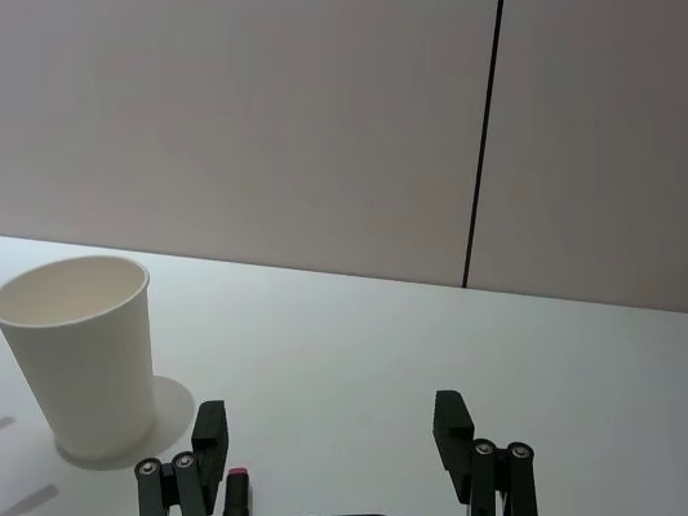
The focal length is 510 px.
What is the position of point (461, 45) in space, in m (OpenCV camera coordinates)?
(0.095, -0.173, 0.419)

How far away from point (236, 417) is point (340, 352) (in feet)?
0.342

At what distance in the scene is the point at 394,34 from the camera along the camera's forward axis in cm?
42.5

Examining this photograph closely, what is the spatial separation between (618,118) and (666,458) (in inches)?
10.10

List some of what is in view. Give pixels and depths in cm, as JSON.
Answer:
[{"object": "cup", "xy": [78, 354], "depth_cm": 26.9}]

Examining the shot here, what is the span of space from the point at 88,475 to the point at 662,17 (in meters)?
0.505

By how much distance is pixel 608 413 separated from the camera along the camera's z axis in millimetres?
365

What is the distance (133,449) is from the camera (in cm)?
32.5

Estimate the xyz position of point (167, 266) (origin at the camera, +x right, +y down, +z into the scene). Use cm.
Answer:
(-19.5, 0.9, 55.0)

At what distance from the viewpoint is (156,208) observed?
558 mm

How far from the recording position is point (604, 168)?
43.8cm

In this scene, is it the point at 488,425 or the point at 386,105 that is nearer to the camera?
the point at 488,425

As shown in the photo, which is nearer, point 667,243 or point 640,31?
point 640,31

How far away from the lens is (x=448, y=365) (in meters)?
0.408

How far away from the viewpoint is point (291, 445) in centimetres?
33.5

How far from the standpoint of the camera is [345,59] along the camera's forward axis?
1.456 ft

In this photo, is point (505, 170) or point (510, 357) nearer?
point (510, 357)

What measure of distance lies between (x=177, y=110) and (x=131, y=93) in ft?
0.170
